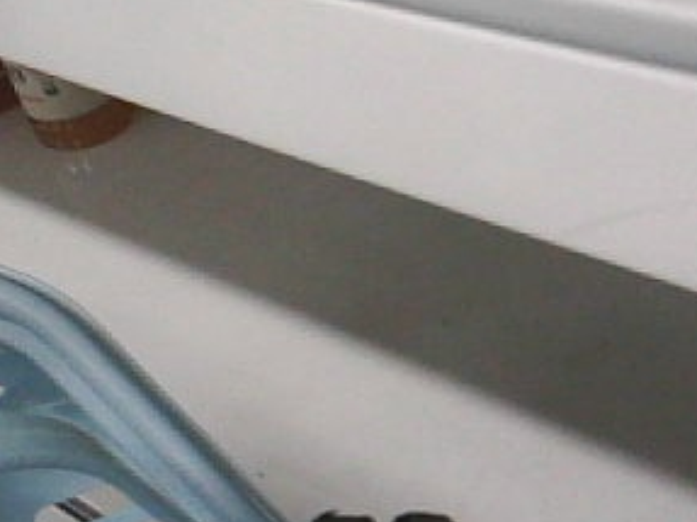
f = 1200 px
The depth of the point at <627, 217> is 16.6 cm.
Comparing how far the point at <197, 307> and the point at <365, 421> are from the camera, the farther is the point at <197, 307>.
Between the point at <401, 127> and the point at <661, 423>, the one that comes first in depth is the point at <401, 127>.
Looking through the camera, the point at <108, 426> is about 18.5 cm away.
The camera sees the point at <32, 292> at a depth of 22.2 cm.
